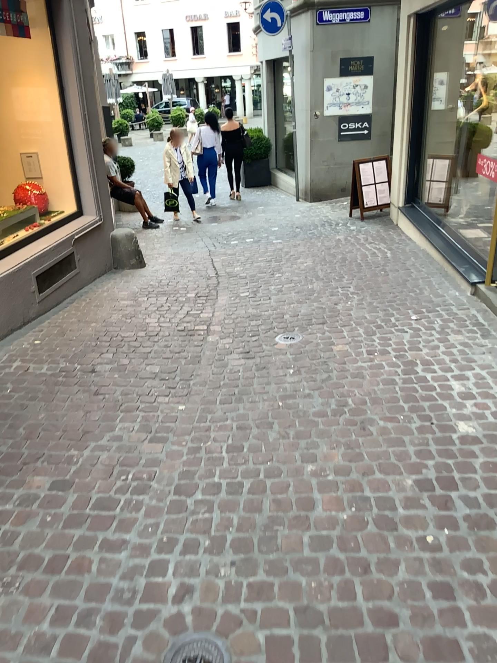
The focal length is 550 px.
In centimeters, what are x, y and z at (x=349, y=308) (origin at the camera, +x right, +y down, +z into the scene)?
(84, -13, 455)

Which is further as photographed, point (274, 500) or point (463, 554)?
point (274, 500)

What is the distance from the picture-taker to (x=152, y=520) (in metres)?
2.27

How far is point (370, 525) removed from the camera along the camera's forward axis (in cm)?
215

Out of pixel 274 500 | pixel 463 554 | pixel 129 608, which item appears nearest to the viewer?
pixel 129 608

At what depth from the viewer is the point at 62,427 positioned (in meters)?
2.99

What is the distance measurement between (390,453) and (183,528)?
1.03m

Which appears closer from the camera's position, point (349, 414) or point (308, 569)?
point (308, 569)

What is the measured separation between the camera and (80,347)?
4.05 m

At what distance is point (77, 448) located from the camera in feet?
9.17

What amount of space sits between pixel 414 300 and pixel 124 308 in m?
2.50

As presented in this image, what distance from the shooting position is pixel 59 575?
2.01m

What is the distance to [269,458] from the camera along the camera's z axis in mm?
2641

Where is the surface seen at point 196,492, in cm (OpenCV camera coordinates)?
(-22, 74, 243)

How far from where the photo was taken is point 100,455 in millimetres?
2729

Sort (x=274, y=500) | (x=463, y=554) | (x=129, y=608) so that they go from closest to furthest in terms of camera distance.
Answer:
(x=129, y=608), (x=463, y=554), (x=274, y=500)

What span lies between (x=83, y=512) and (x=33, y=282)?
278 cm

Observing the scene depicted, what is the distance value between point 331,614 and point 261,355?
2163 mm

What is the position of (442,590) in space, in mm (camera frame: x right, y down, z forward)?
(657, 895, 1851)

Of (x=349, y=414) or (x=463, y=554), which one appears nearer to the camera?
(x=463, y=554)

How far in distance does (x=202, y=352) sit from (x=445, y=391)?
1664 mm

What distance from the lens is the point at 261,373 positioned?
3549 millimetres

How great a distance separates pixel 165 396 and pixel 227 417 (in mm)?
478
